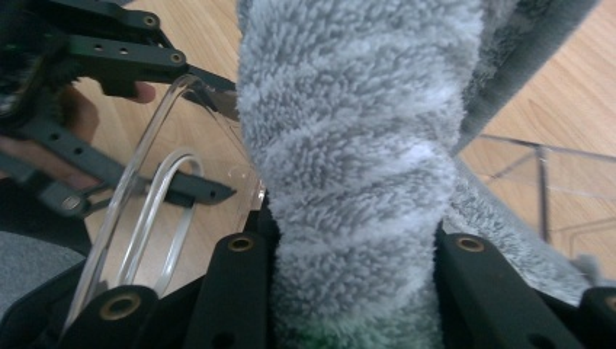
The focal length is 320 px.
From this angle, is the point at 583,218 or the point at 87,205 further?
the point at 583,218

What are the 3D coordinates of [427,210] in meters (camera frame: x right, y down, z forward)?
(0.024, 0.007, 0.064)

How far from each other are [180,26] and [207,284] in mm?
345

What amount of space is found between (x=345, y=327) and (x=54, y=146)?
0.14 meters

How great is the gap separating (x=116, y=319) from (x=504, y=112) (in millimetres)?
308

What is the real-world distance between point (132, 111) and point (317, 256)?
30.5 centimetres

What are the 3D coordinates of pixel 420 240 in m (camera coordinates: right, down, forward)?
(0.023, 0.014, 0.065)

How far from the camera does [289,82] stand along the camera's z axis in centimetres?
6.1

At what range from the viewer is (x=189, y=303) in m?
0.07

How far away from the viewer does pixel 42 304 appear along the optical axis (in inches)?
16.11

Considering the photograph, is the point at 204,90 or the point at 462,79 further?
the point at 204,90

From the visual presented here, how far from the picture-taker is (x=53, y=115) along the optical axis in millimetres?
141

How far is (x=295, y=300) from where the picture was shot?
0.223 ft

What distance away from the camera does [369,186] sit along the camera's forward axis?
0.06 m

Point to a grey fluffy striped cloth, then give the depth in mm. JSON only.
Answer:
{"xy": [349, 146], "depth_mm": 62}

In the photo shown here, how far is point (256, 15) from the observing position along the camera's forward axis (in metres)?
0.06

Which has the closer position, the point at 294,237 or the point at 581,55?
the point at 294,237

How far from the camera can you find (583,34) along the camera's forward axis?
0.29 m
